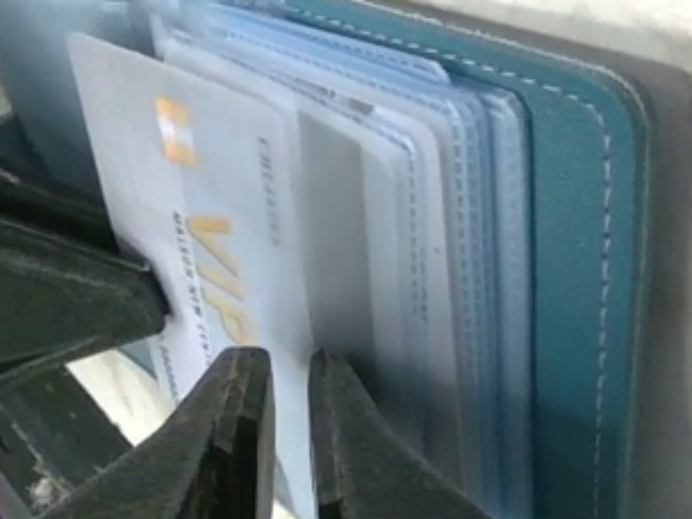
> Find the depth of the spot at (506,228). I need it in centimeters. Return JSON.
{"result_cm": 11.5}
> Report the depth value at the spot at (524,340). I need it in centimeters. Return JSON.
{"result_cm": 12.1}
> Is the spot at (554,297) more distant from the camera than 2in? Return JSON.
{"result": true}
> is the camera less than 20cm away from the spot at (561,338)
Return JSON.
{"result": true}
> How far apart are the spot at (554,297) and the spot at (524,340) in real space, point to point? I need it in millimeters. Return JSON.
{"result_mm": 9}
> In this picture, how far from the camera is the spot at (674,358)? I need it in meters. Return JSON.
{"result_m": 0.112}
